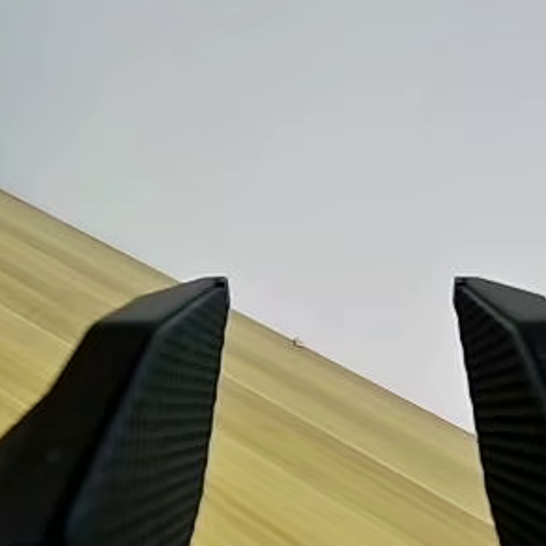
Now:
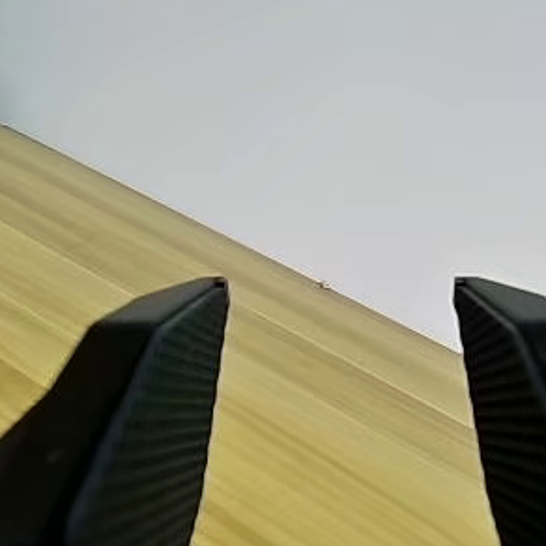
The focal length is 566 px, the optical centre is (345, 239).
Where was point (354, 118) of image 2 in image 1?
[328, 178]
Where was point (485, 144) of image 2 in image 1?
[456, 206]
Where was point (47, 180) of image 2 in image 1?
[19, 238]
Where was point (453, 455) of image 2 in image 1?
[426, 531]
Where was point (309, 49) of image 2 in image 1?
[285, 111]
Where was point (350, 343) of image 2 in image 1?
[322, 406]
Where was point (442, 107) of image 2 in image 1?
[414, 169]
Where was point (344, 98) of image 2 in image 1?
[319, 158]
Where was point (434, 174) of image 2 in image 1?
[407, 234]
